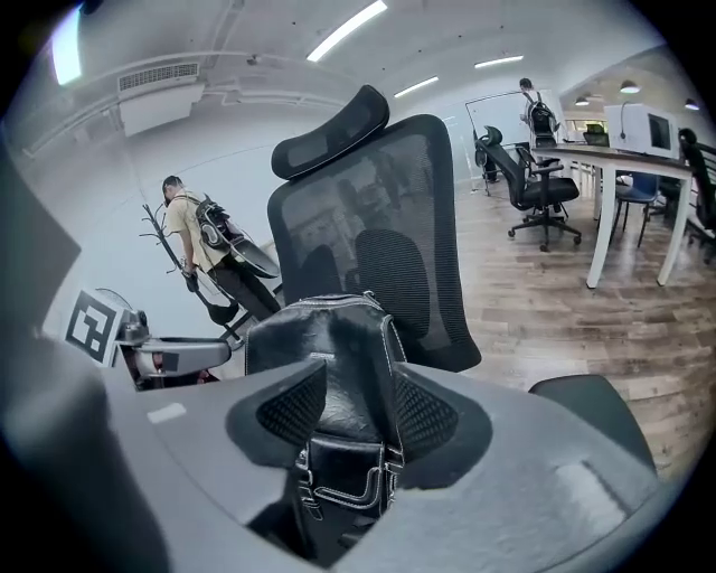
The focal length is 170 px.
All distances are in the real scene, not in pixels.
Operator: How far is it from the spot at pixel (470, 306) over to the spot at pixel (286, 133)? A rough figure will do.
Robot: ~361 cm
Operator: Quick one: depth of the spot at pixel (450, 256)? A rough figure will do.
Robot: ~27 cm
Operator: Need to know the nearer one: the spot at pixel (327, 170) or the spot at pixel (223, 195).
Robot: The spot at pixel (327, 170)
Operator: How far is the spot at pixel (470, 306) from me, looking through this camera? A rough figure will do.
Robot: ~93 cm
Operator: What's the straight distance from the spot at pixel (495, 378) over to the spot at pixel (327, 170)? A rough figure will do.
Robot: ~97 cm
